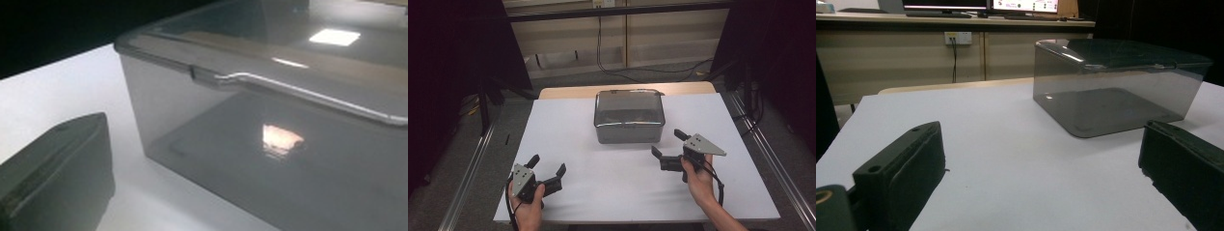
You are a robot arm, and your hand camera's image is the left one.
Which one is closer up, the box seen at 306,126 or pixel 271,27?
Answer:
the box seen at 306,126
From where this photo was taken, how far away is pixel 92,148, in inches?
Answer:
approximately 3 in
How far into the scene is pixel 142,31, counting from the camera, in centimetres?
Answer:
approximately 29 cm
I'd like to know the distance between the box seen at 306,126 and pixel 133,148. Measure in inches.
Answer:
approximately 7 in
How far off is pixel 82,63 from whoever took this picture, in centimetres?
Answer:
approximately 55 cm
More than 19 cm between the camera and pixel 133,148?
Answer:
yes
